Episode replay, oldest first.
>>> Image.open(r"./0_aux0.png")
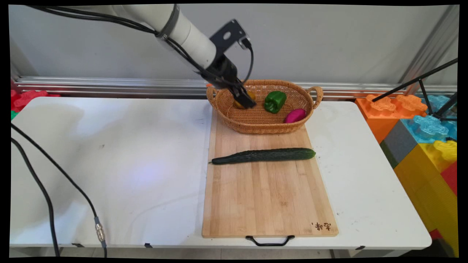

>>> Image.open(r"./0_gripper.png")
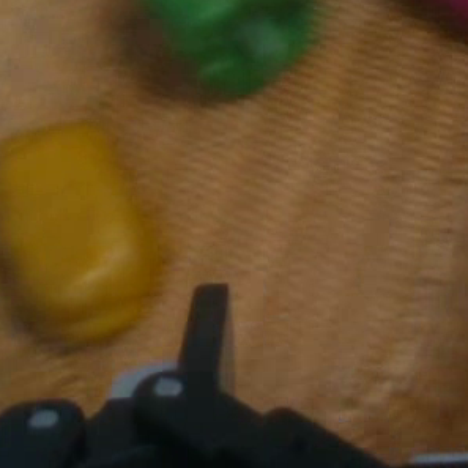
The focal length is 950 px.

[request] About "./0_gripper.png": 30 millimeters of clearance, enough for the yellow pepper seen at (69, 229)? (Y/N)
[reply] N
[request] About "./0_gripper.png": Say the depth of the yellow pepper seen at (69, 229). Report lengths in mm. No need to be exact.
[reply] 355 millimeters
